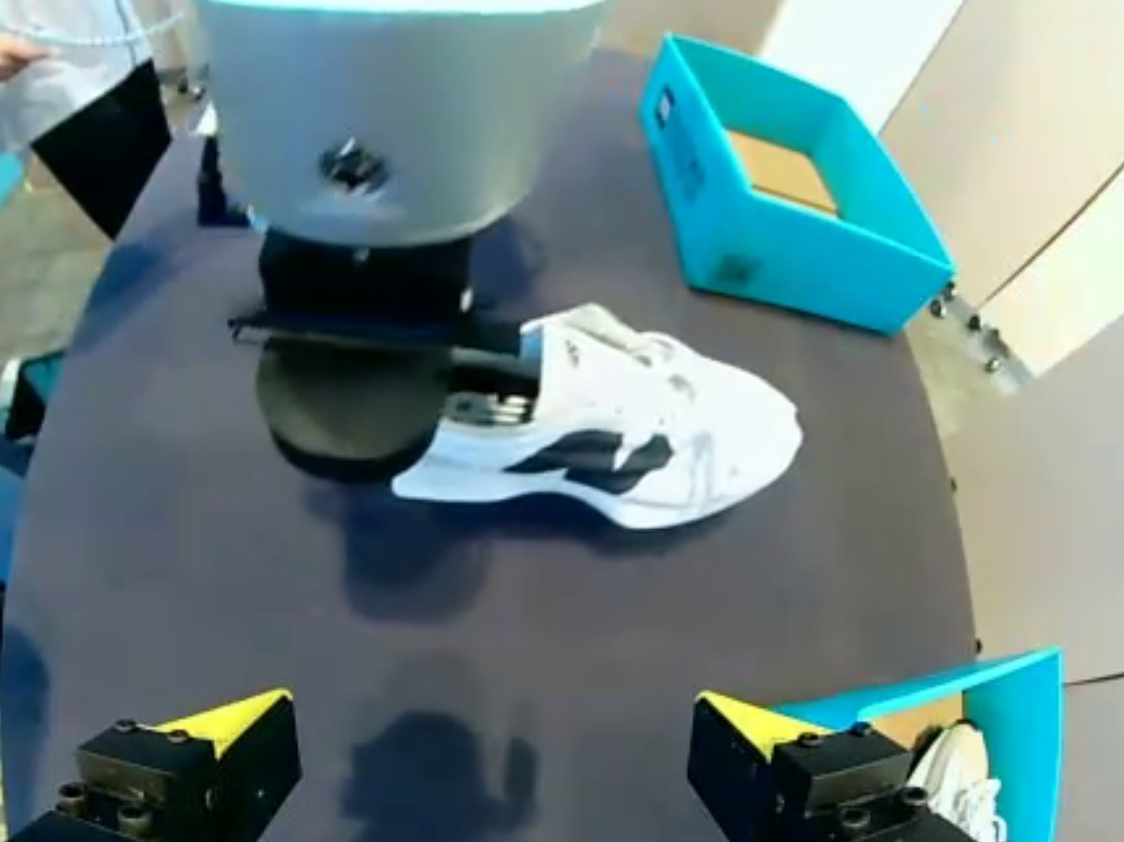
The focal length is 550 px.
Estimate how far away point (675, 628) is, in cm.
40.5
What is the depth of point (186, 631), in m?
0.36
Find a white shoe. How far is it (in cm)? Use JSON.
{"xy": [631, 437], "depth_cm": 30.4}
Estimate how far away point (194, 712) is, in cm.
34.6
